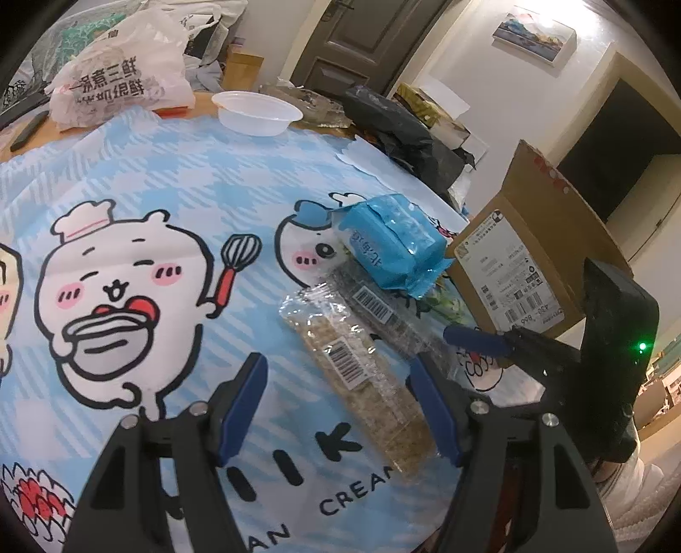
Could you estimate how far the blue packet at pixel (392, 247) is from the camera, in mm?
Approximately 181 millimeters
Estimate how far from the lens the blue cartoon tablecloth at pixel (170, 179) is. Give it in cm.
Approximately 19.1 centimeters
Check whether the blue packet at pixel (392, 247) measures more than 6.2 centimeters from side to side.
Yes
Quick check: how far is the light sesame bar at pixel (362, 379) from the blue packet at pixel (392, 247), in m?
Approximately 0.093 meters
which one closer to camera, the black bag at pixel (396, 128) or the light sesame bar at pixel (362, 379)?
The light sesame bar
